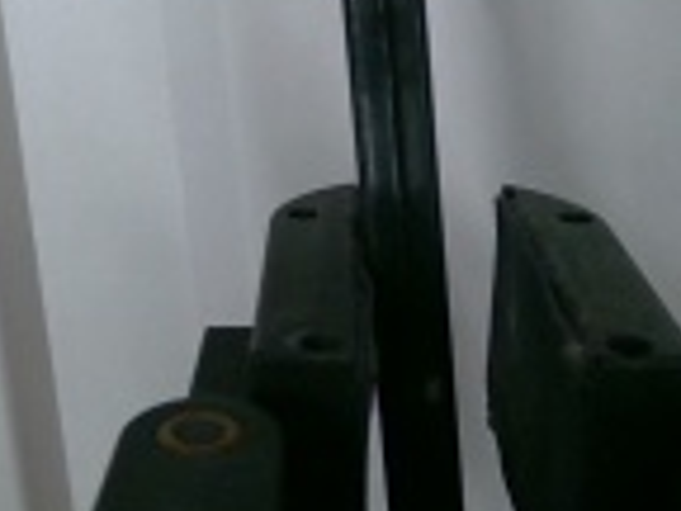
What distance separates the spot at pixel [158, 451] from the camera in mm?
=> 70
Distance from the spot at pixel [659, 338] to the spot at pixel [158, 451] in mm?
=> 37
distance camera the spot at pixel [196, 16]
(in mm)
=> 129
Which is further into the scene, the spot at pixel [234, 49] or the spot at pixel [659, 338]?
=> spot at pixel [234, 49]
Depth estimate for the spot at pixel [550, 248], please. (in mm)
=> 91
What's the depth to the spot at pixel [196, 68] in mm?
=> 134
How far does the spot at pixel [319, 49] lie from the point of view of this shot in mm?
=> 121
